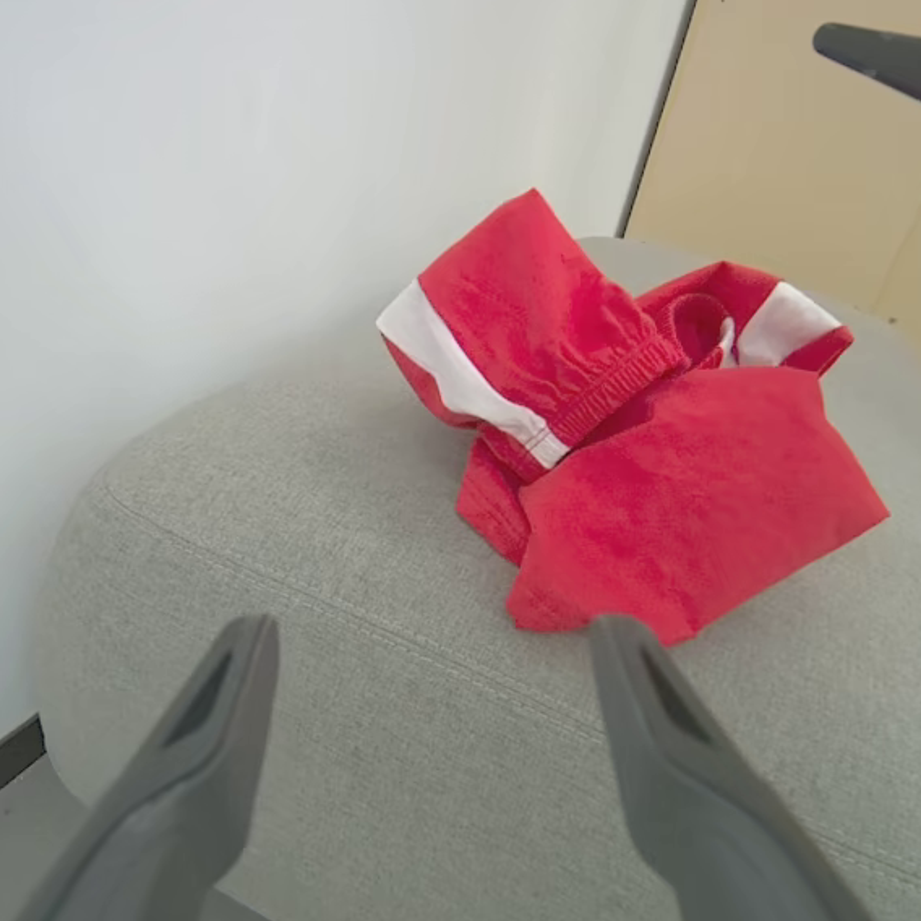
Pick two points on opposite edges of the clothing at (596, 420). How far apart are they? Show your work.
True size ≈ 18.9 cm
Endpoints: (460, 490), (821, 306)
Apparent size = sqrt((821 - 460)^2 + (490 - 306)^2) = 405 px
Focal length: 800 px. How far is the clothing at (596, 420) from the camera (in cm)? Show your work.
Depth = focal length * true size / apparent size = 800 * 18.9 / 405 = 37.3 cm
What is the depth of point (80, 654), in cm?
42.9
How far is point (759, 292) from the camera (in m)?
0.366
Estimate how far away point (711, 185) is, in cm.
172.4
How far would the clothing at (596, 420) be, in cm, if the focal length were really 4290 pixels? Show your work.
Depth = focal length * true size / apparent size = 4290 * 18.9 / 405 = 200.2 cm
